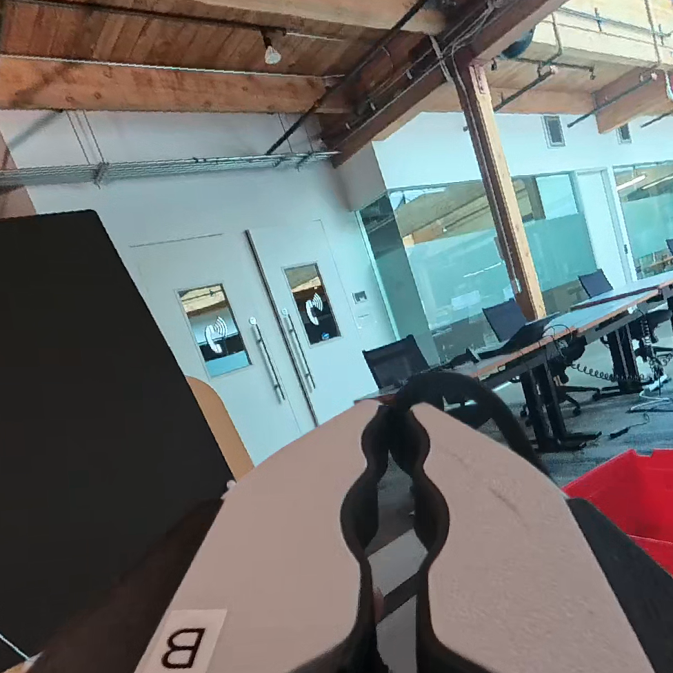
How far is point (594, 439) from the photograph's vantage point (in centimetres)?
336.3

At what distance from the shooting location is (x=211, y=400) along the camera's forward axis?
679mm

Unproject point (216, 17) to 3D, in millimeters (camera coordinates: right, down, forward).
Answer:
(-772, -2091, 4537)

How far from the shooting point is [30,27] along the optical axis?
412.0cm

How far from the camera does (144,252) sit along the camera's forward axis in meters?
5.171

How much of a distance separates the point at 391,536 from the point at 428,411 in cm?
302.6

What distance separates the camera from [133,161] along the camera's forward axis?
4919 millimetres

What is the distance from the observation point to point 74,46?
441.4 cm

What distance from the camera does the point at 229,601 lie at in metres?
0.072

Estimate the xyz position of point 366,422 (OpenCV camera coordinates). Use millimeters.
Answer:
(7, 19, 114)

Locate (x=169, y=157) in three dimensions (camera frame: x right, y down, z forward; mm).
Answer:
(-1378, -1407, 5409)

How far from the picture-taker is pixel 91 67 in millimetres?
4599

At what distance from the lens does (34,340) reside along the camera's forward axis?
2.070 ft

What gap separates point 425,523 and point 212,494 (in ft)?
1.856
